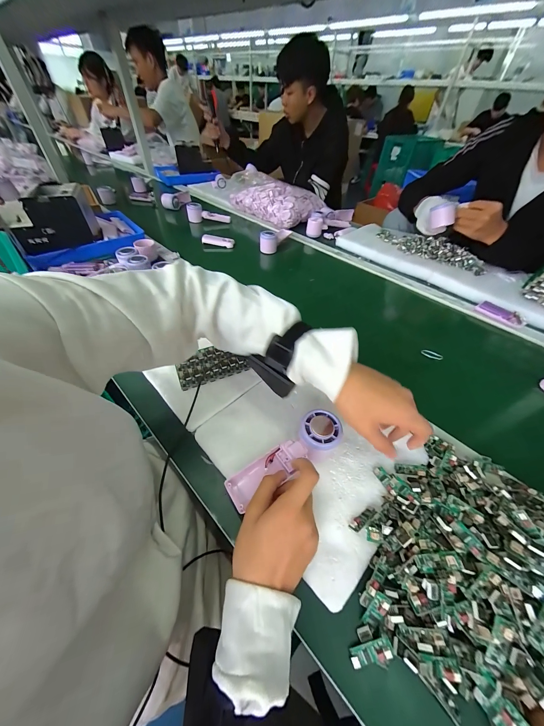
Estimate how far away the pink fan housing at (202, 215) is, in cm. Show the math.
Endpoints: (187, 216), (229, 216)
Actual span: about 17.0 cm
Span in the image = 229 - 187 = 42 px
Focal length: about 240 px
Depth = focal length * actual span / span in the image = 240 * 17.0 / 42 = 97.1 cm
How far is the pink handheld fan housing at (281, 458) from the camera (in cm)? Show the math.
Endpoints: (230, 498), (338, 418)
Actual span: about 17.7 cm
Span in the image = sqrt((338 - 230)^2 + (498 - 418)^2) = 134 px
Depth = focal length * actual span / span in the image = 240 * 17.7 / 134 = 31.7 cm
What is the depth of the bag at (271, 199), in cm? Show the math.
Endpoints: (238, 173), (324, 207)
Actual span: about 40.0 cm
Span in the image = sqrt((324 - 238)^2 + (207 - 173)^2) = 92 px
Depth = focal length * actual span / span in the image = 240 * 40.0 / 92 = 104.3 cm
